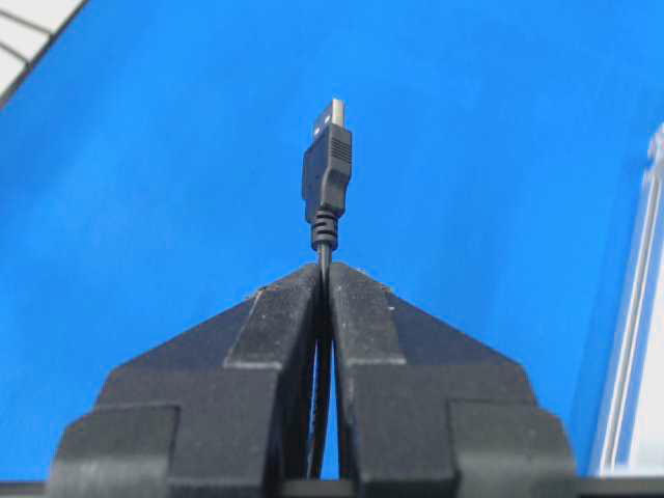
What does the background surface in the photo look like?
It is a plain, bright blue surface.

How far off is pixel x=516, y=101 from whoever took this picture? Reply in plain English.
About 29.0 cm.

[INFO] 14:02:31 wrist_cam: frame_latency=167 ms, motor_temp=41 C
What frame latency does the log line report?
167 ms

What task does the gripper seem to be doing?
Holding a USB cable

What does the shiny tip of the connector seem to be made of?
Metal

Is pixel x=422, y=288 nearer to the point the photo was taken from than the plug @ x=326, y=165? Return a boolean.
False

